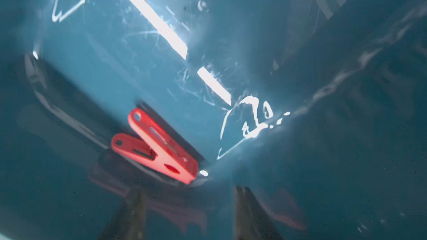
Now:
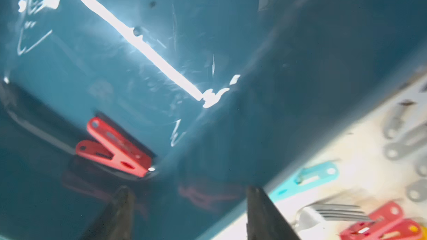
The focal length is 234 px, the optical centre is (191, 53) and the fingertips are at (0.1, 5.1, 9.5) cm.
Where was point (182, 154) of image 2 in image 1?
[241, 164]
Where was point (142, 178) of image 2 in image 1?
[187, 185]
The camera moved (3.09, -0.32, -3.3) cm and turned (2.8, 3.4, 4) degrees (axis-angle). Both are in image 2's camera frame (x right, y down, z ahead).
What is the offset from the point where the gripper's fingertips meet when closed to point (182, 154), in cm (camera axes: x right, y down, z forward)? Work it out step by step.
Same point in image 1: (241, 164)
Lens distortion: small
With the camera's turn undone = (241, 164) rotated by (-2.8, -3.4, -4) degrees = (236, 174)
Shift in x = 236 - 182 = 54 px
Pixels from centre = 236 - 191 = 45 px
Depth = (focal length * move right - pixels from centre * move ahead) / shift = (234 * 3.09 - 45 * (-3.3)) / 54 = (723.06 - (-148.5)) / 54 = 871.56 / 54 = 16.1 cm
Right of the camera ~ -0.6 cm
Down from the camera ~ 6.5 cm
From the fingertips = (right, down, depth) - fingertips = (-0.6, 6.5, 16.1) - (0.1, 5.1, 9.5) = (-0.7, 1.4, 6.6) cm
Between the fingers? no
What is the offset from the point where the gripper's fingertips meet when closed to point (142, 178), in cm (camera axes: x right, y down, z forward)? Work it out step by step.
Same point in image 1: (187, 185)
Lens distortion: small
With the camera's turn undone = (187, 185) rotated by (-2.8, -3.4, -4) degrees = (183, 201)
Shift in x = 183 - 142 = 41 px
Pixels from centre = 183 - 191 = -8 px
Depth = (focal length * move right - pixels from centre * move ahead) / shift = (234 * 3.09 - (-8) * (-3.3)) / 41 = (723.06 - 26.4) / 41 = 696.66 / 41 = 17.0 cm
Right of the camera ~ -3.5 cm
Down from the camera ~ 8.5 cm
From the fingertips = (right, down, depth) - fingertips = (-3.5, 8.5, 17.0) - (0.1, 5.1, 9.5) = (-3.6, 3.4, 7.5) cm
Between the fingers? no
